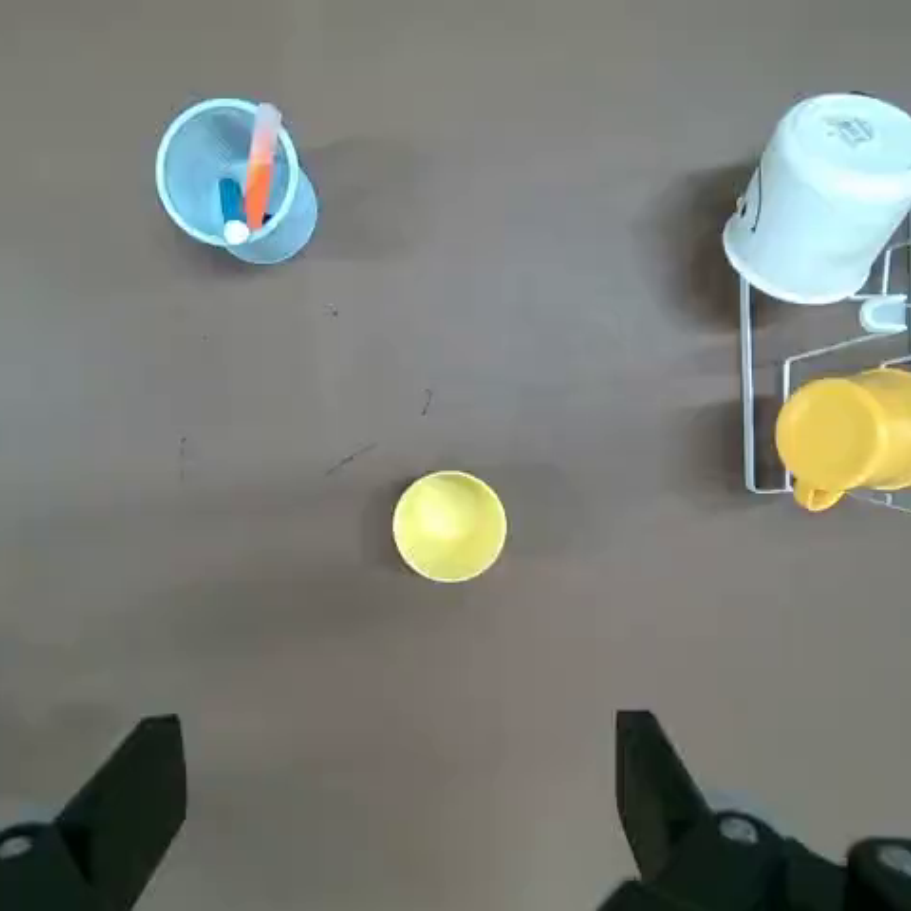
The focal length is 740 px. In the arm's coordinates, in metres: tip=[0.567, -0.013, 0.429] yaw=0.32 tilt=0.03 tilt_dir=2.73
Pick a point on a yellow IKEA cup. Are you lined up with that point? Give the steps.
Yellow IKEA cup: pixel (872, 427)
Going straight down, the gripper lands at: (450, 484)
Error right in the picture ≈ 0.237 m
Error up in the picture ≈ 0.045 m
Picture right, in the arm's axes = (cos(yaw), sin(yaw)) = (cos(0.32), sin(0.32)) = (0.949, 0.315)
Picture up, in the arm's axes = (-sin(yaw), cos(yaw)) = (-0.315, 0.949)
Move = error right * picture right + error up * picture up = 0.237 * (0.949, 0.315) + 0.045 * (-0.315, 0.949) = (0.211, 0.117) m
Target = tip + move = (0.567, -0.013) + (0.211, 0.117) = (0.778, 0.104) m
Length of the move = sqrt(0.211^2 + 0.117^2) = 0.241 m
Lined up (within 0.02 m)? 0.241 >= 0.02, so no
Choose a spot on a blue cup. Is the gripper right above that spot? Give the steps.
Blue cup: pixel (205, 143)
Going straight down, the gripper lands at: (450, 484)
Error right in the picture ≈ -0.159 m
Error up in the picture ≈ 0.234 m
Picture right, in the arm's axes = (cos(yaw), sin(yaw)) = (cos(0.32), sin(0.32)) = (0.949, 0.315)
Picture up, in the arm's axes = (-sin(yaw), cos(yaw)) = (-0.315, 0.949)
Move = error right * picture right + error up * picture up = -0.159 * (0.949, 0.315) + 0.234 * (-0.315, 0.949) = (-0.225, 0.172) m
Target = tip + move = (0.567, -0.013) + (-0.225, 0.172) = (0.342, 0.159) m
Length of the move = sqrt((-0.225)^2 + 0.172^2) = 0.283 m
Lined up (within 0.02 m)? 0.283 >= 0.02, so no
